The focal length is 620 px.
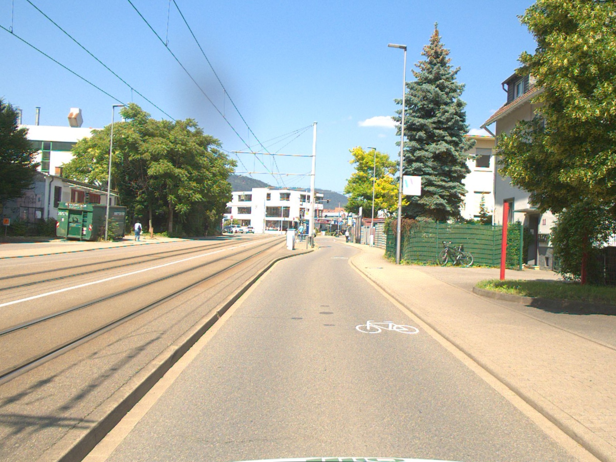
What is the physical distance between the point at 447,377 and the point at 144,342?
364 cm

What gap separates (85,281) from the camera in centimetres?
1483

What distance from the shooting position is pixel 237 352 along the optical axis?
25.3 feet

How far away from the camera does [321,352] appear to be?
7.79 m

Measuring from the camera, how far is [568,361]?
7137 mm

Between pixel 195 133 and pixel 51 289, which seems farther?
pixel 195 133

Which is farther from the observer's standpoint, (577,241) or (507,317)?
(577,241)

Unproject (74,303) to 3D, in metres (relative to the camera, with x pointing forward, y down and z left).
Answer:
(10.66, 1.18, 3.97)

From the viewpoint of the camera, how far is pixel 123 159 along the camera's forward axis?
207 ft

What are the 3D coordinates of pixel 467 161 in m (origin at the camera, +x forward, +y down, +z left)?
(40.41, -4.36, -10.45)

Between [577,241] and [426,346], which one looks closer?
[426,346]

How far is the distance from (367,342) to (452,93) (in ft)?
94.5

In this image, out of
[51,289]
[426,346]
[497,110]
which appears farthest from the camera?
[497,110]

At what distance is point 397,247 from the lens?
26973 mm

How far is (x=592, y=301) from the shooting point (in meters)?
12.2

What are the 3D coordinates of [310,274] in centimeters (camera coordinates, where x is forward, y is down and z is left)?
(2156, 143, -9)

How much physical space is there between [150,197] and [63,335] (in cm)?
5963

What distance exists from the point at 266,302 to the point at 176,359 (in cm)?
621

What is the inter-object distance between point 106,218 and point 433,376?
135ft

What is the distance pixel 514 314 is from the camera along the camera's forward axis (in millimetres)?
11131

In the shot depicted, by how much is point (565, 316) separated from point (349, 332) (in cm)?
445

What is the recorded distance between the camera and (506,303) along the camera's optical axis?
42.2 ft

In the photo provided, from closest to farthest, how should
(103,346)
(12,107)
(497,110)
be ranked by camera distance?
1. (103,346)
2. (497,110)
3. (12,107)
